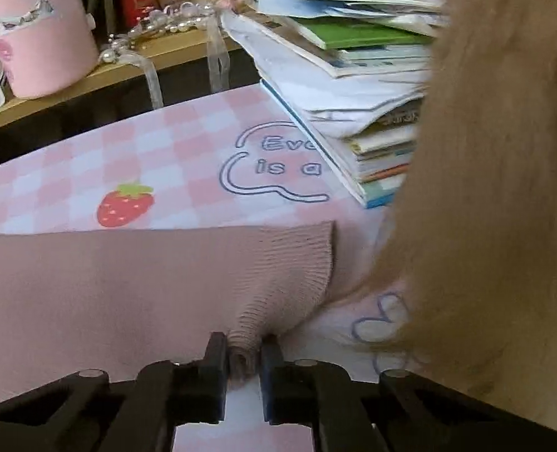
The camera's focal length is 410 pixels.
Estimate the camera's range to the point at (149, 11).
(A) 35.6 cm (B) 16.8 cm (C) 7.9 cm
A
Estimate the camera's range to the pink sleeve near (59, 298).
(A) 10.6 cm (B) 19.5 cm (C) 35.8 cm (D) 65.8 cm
B
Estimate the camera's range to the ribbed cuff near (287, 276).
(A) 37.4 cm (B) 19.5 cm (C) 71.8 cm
B
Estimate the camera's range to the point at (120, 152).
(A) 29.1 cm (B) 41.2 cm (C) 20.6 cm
A
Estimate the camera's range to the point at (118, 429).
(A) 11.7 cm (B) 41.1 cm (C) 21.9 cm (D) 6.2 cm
D
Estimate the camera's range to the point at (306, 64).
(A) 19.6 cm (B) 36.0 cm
A
